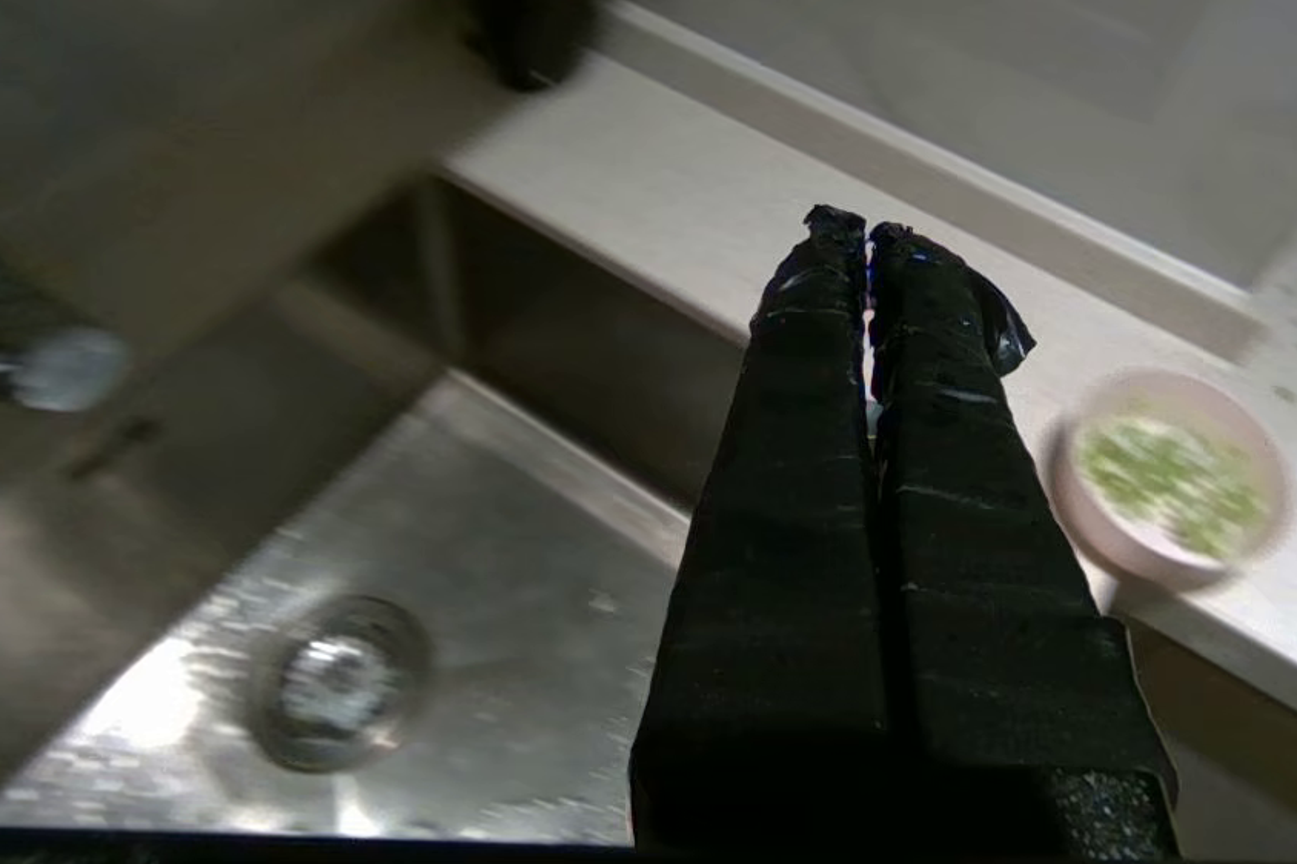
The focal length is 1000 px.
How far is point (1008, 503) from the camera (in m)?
0.089
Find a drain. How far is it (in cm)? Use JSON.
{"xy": [340, 672], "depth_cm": 65.5}
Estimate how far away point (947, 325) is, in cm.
11.4
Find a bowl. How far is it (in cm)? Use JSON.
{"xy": [1180, 398], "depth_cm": 55.4}
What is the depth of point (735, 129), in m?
0.697
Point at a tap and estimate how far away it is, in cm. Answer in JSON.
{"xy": [40, 349], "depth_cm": 44.9}
